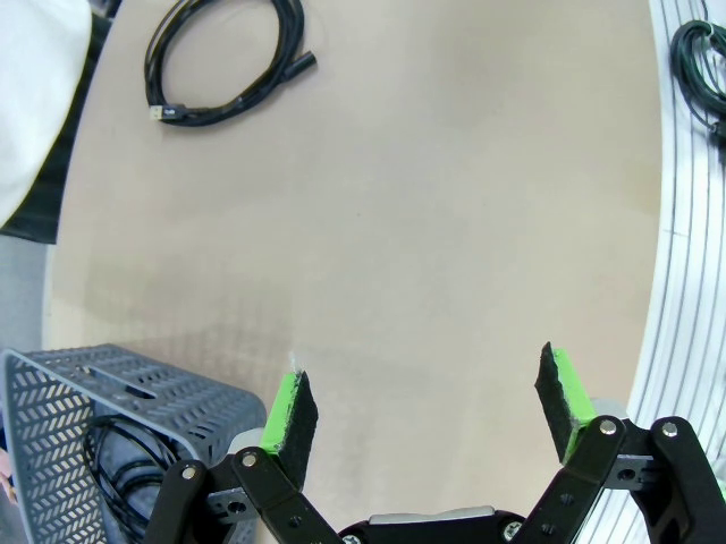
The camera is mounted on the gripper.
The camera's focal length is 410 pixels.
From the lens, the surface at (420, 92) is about 12.3in away.
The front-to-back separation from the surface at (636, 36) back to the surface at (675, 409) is 5.0in.
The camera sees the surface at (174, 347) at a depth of 13.8in.
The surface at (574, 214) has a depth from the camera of 11.7in.
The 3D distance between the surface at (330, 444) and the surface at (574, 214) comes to 10.9in.
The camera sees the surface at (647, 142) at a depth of 11.2in.
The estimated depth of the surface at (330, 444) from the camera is 13.0in.
